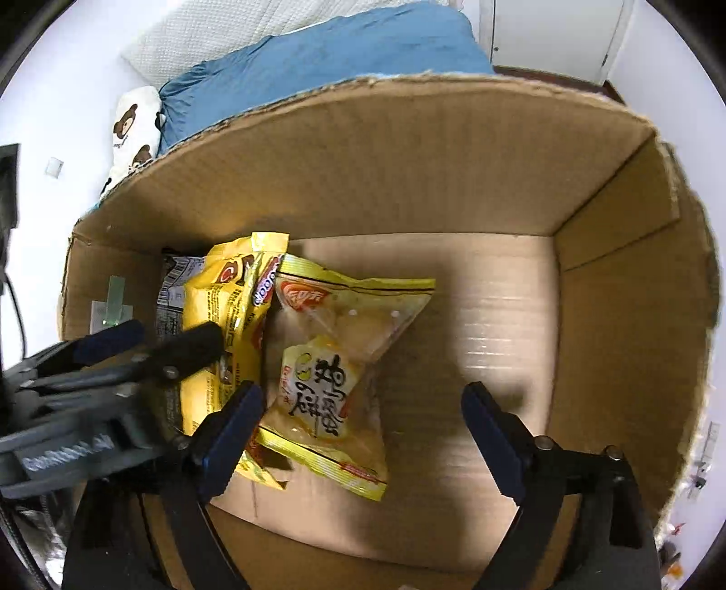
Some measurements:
Q1. What's farther from the viewpoint: the point at (136, 191) or the point at (282, 220)?
A1. The point at (282, 220).

Q2. How much is the distance from the point at (443, 508) to the point at (282, 220)?
A2. 19.3 centimetres.

Q3. The point at (490, 332) is how far from the camera?
A3. 13.6 centimetres.

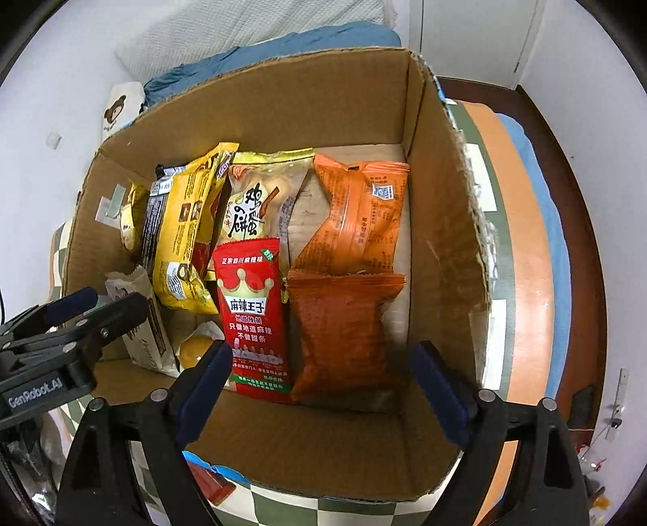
Q4. What's farther from the viewpoint: the point at (257, 230) or the point at (126, 184)?
A4. The point at (126, 184).

Q5. How much is the distance from the point at (253, 91) to the point at (352, 307)?
A5. 19.2 centimetres.

Q6. The point at (272, 148) is how far from the camera?
A6. 24.1 centimetres.

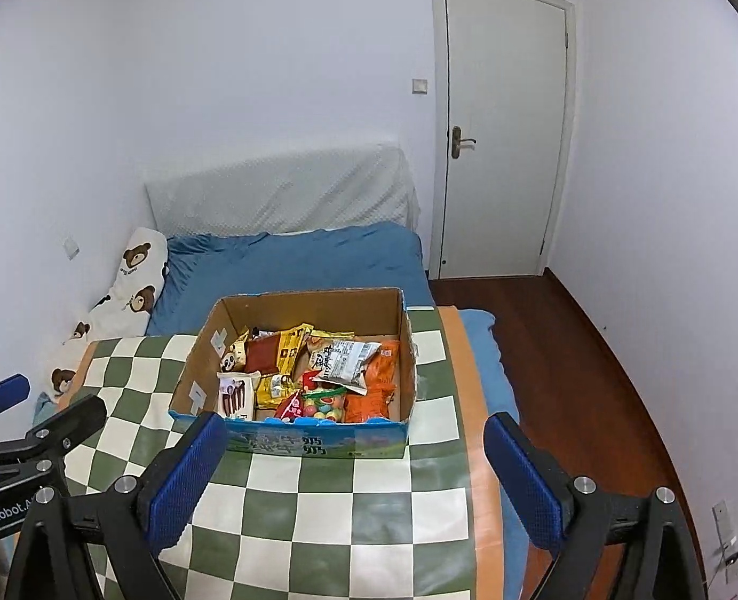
Q7. What's farther from the viewpoint: the point at (628, 345) or the point at (449, 366)?
A7. The point at (628, 345).

Q8. How much is the distance from the point at (639, 312) to the point at (588, 217)?
A8. 57.6 centimetres.

Q9. The point at (465, 263) is how far from the camera?
A9. 185.5 centimetres.

